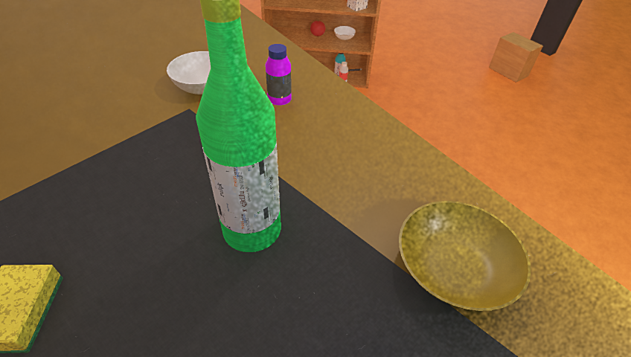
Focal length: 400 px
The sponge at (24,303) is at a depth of 41 centimetres.
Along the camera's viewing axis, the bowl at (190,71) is 75 centimetres out.
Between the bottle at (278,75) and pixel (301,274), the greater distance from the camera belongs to the bottle at (278,75).
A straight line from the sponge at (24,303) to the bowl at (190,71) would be 48 centimetres long.
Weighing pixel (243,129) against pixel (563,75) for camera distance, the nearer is pixel (243,129).
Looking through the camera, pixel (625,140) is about 201 centimetres away.
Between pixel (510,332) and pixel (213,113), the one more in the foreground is pixel (213,113).
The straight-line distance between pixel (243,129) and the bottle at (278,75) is 33 centimetres.
